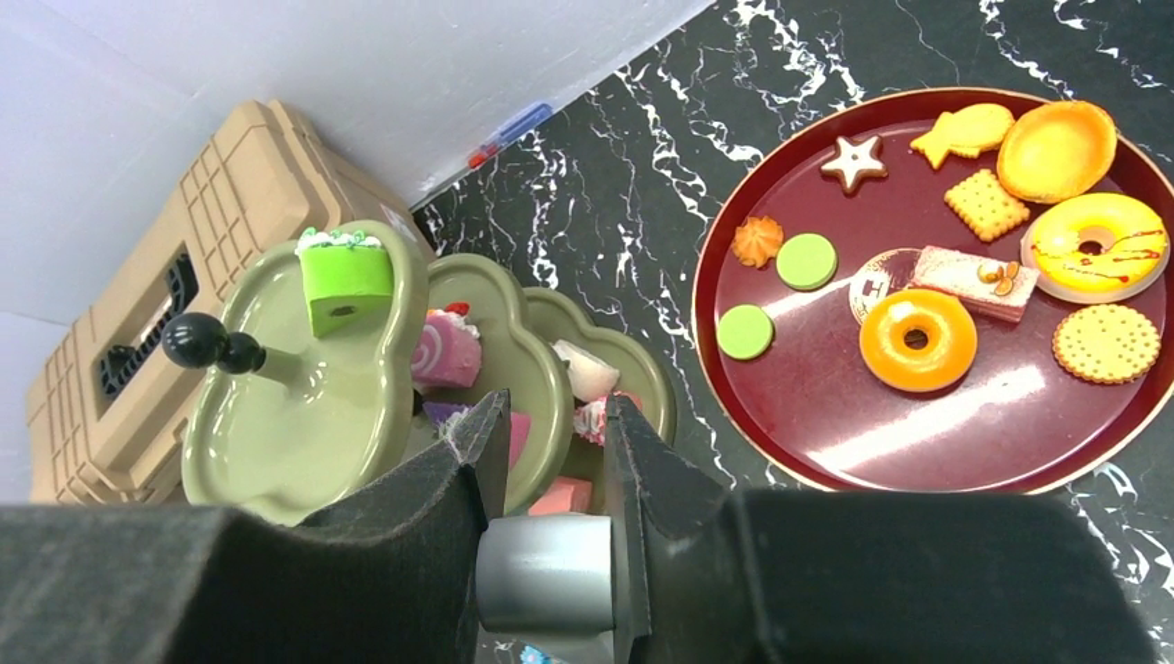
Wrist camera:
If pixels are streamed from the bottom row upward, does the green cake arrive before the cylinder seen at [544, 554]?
No.
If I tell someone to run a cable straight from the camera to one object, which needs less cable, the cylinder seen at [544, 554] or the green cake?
The cylinder.
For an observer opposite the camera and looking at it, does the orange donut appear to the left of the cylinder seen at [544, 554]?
Yes.
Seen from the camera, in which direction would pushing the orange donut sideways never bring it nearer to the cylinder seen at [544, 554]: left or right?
Right.
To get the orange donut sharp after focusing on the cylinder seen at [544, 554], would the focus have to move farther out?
Yes.
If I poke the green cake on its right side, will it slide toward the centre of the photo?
No.
